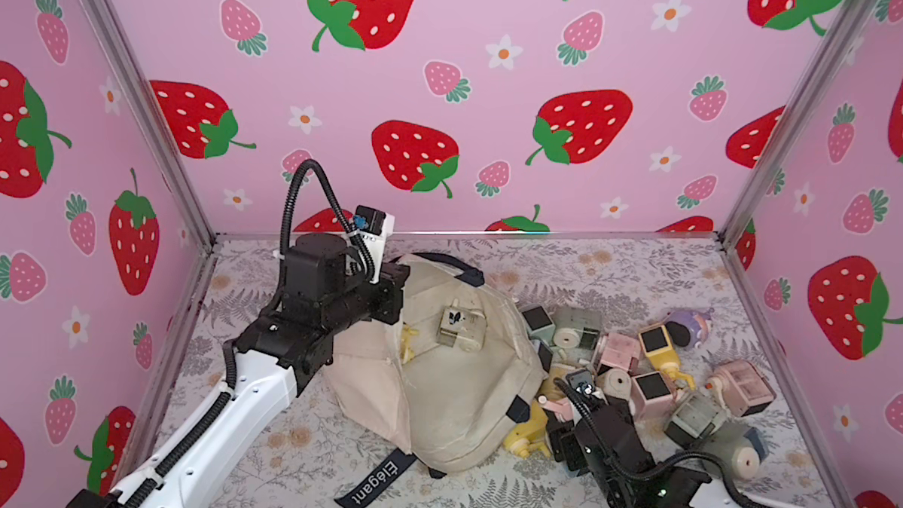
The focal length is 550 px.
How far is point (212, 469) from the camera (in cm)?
46.5
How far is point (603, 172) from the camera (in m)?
1.150
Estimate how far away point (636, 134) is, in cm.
107.8
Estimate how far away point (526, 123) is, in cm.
106.2
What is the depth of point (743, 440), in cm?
85.9
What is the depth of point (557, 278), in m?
1.171
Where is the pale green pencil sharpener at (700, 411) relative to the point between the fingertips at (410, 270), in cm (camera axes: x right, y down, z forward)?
47.2, 22.9, 11.3
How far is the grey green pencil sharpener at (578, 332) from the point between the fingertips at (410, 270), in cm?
37.9
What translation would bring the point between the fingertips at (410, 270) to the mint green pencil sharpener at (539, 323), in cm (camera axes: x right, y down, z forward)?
22.4, 9.0, 20.1
